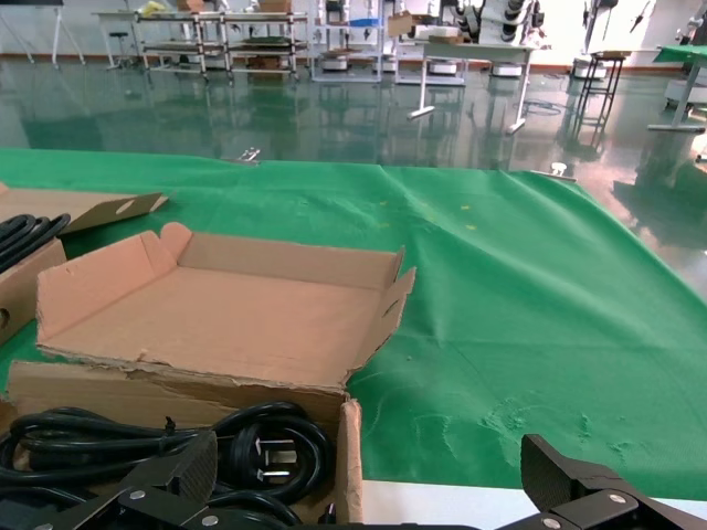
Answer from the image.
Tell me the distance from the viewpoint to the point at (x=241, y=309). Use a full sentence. The range from the camera to the point at (x=241, y=309) is 0.37 meters.
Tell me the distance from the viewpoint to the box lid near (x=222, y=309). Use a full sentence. The range from the camera to the box lid near (x=222, y=309) is 0.37 meters.
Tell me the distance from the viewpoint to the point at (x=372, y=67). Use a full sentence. The range from the camera to the point at (x=372, y=67) is 4.73 meters.
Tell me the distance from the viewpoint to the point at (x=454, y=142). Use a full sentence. The range from the camera to the point at (x=454, y=142) is 3.09 meters.
